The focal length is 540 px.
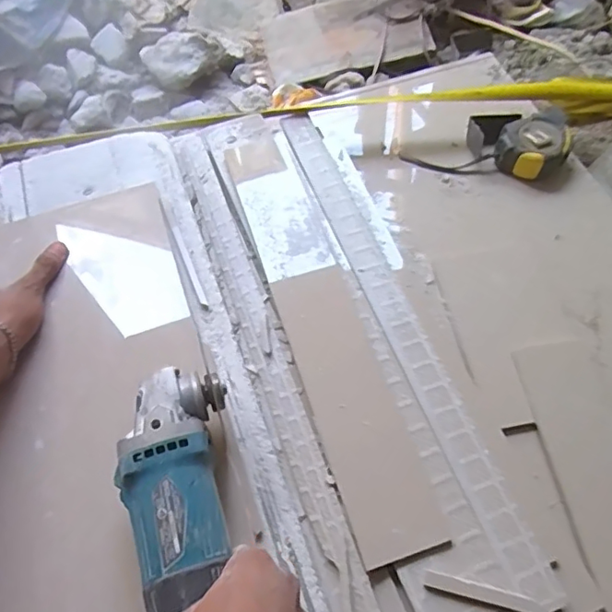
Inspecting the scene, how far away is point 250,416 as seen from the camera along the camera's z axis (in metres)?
0.483

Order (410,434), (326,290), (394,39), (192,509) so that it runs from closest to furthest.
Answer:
(192,509) < (410,434) < (326,290) < (394,39)

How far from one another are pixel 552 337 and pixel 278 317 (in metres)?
0.298

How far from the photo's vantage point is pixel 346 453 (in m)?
0.485

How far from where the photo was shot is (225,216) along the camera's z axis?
62.3 cm

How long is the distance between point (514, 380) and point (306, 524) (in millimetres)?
262

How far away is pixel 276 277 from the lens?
1.859ft

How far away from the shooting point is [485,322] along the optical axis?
59.9cm

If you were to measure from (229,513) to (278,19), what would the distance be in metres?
0.887

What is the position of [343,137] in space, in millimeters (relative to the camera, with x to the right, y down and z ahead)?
(48, -217, 697)

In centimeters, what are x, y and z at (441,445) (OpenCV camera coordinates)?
(12.2, 12.6, 48.8)

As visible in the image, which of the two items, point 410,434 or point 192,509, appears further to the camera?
point 410,434

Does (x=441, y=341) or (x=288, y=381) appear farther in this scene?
(x=441, y=341)

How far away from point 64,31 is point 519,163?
29.92 inches

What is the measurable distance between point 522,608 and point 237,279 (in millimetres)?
393

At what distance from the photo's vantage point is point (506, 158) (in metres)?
0.677

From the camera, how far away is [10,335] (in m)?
0.467

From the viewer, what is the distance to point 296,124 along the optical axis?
69.0 cm

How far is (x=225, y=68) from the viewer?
939 millimetres

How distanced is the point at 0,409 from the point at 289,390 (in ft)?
0.857

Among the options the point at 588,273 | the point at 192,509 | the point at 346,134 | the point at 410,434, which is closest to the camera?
the point at 192,509

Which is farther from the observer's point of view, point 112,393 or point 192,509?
point 112,393

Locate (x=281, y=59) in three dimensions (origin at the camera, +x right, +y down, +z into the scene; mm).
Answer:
(-43, -430, 940)
